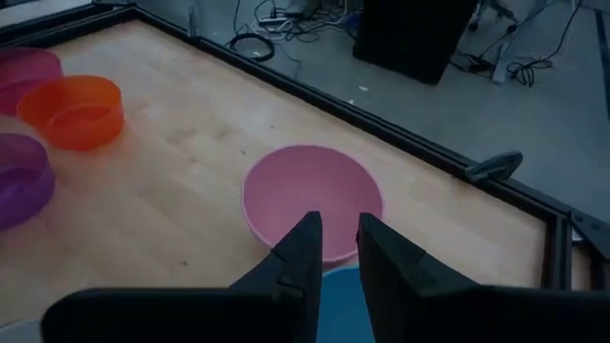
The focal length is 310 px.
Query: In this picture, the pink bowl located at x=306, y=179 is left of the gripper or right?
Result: Left.
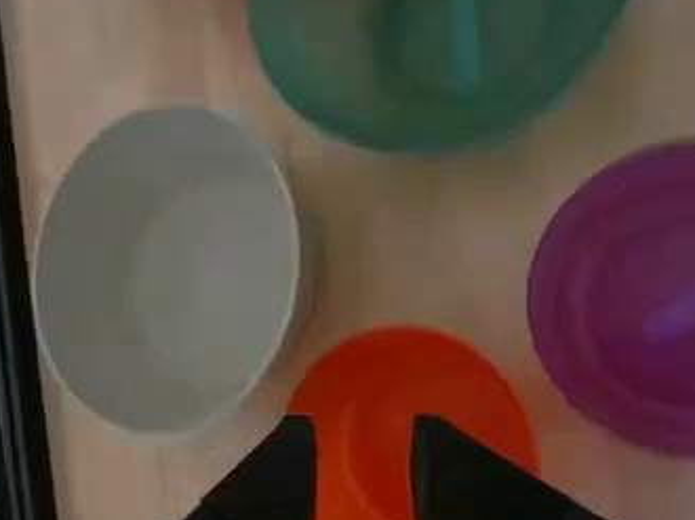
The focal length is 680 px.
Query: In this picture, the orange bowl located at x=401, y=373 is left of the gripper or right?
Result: Right.
